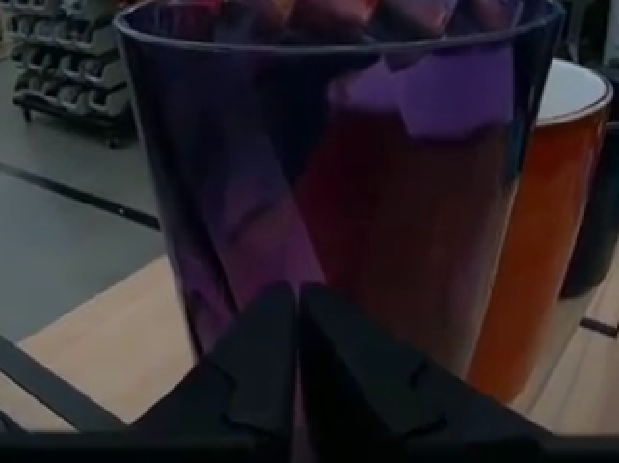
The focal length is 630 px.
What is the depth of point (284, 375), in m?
0.072
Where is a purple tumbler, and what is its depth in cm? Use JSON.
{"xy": [336, 93], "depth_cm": 9.9}
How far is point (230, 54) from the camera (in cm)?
10.0
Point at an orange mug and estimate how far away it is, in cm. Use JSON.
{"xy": [550, 199], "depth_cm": 19.1}
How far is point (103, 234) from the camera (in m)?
2.251
